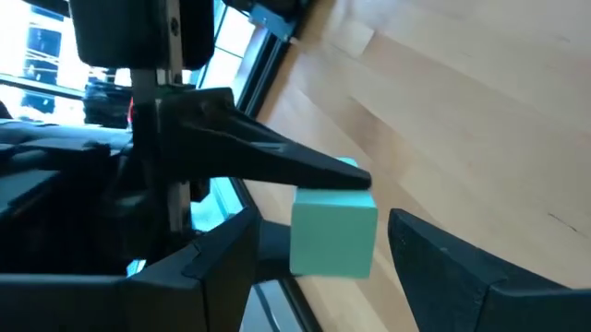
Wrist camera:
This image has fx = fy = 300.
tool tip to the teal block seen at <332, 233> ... 0.7 centimeters.
